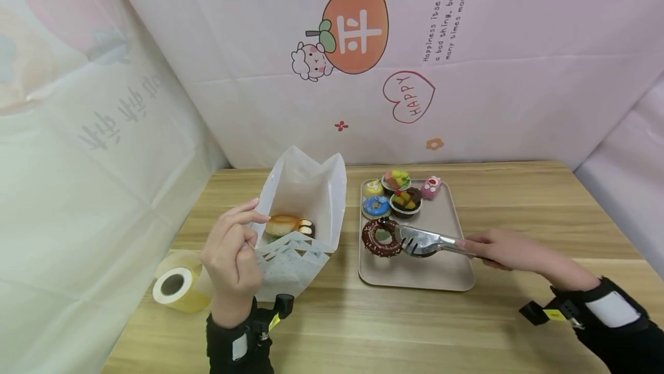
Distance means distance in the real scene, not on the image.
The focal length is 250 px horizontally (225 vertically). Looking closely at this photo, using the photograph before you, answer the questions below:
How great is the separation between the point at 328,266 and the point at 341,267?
3.0cm

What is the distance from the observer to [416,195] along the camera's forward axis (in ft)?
1.845

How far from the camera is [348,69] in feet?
1.712

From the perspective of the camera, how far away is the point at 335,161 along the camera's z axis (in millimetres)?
448

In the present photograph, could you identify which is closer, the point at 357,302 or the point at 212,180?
the point at 357,302

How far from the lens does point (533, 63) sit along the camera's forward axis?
1.604 feet

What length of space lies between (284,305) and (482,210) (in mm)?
519

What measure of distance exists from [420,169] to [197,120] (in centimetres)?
65.5

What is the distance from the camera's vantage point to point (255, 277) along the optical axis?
0.836 ft

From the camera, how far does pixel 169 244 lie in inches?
24.39

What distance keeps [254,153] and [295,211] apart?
0.293 meters

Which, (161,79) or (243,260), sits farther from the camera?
(161,79)

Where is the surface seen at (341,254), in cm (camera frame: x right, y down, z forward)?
(3.5, 17.1, 55.3)

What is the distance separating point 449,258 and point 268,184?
0.404 meters

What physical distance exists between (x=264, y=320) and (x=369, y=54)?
541 mm

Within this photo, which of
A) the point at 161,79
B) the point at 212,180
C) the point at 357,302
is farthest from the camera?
the point at 212,180

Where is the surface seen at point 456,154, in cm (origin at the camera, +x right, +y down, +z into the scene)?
(36.5, -10.0, 68.7)

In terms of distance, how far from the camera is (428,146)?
2.203ft

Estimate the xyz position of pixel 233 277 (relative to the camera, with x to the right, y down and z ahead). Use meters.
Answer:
(-0.095, 0.104, 0.254)

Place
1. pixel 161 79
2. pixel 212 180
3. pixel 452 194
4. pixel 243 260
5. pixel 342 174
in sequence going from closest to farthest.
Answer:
1. pixel 243 260
2. pixel 342 174
3. pixel 161 79
4. pixel 452 194
5. pixel 212 180

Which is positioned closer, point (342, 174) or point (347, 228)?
point (342, 174)

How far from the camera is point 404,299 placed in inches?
18.57

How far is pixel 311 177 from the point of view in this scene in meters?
0.436
